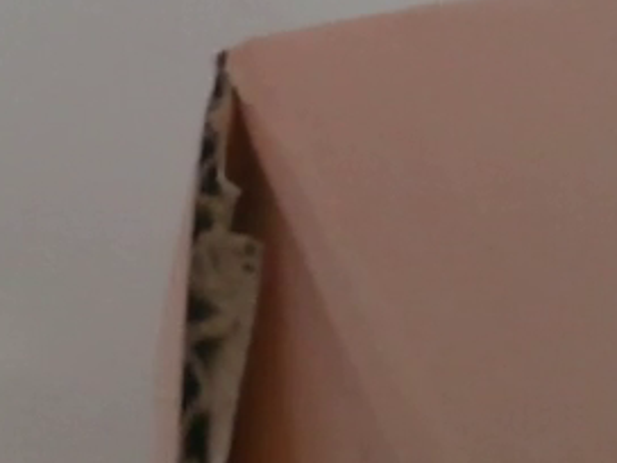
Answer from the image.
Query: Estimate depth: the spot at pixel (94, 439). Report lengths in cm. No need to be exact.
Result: 21
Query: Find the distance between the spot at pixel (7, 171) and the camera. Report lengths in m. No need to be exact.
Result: 0.22
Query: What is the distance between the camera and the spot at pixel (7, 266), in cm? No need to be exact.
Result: 21
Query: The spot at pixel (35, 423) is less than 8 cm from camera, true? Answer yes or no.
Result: no
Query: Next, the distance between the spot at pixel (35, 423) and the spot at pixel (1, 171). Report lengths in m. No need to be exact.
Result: 0.06
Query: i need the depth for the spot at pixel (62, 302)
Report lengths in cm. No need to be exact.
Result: 22
